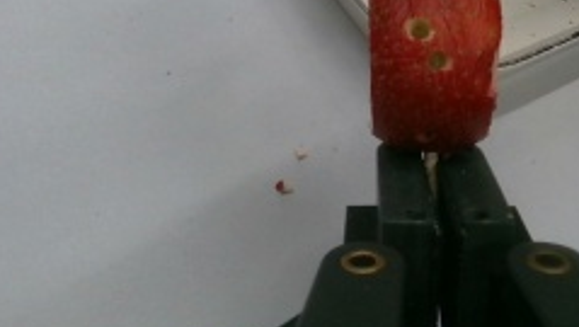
How far is the surface at <480, 47> from where the picture was taken? Reply in plain English.

Around 2.9 inches.

Which is nearer in depth, the surface at <25, 144> or the surface at <398, 146>? Reply in plain English.

The surface at <398, 146>, I think.

Does the surface at <463, 253> lie farther from the camera than the surface at <102, 192>?

no

Is the surface at <86, 236> or the surface at <546, 61> the nearer one? Reply in plain English.

It's the surface at <86, 236>.

